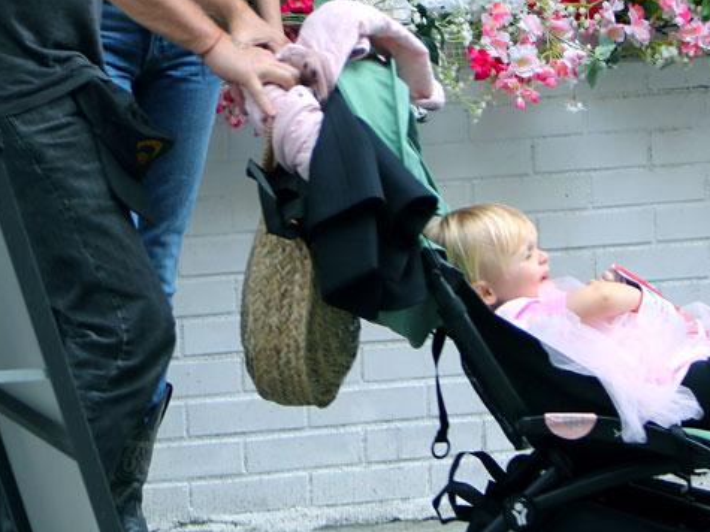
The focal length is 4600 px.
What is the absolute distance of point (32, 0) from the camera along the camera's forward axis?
8.23 meters

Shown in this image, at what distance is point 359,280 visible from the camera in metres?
8.00

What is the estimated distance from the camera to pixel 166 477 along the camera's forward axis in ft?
36.9

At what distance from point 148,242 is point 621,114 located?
2.16 m

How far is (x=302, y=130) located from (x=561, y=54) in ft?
10.5

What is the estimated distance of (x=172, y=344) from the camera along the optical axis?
840cm

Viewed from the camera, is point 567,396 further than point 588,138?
No

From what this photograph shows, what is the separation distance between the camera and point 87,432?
274 inches

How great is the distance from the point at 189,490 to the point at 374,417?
529 millimetres

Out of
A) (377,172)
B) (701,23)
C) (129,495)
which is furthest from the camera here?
(701,23)

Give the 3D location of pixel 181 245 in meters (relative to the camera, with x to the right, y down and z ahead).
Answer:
(-0.40, -0.05, 10.73)

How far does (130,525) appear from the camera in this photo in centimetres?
992

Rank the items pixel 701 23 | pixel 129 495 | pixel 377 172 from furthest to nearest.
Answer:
1. pixel 701 23
2. pixel 129 495
3. pixel 377 172

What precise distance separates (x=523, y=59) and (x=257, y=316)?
271 cm

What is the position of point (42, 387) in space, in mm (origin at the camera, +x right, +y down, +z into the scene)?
(-484, 189, 7133)

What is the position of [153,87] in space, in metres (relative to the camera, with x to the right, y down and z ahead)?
(-0.43, -0.38, 9.82)

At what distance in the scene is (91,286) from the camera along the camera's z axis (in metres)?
8.20

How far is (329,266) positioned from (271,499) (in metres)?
3.43

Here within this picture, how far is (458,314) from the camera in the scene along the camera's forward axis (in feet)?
27.0

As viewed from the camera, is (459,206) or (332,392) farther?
(459,206)

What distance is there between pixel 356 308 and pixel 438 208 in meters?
0.23

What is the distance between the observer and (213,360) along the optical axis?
442 inches

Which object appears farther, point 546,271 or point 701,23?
point 701,23
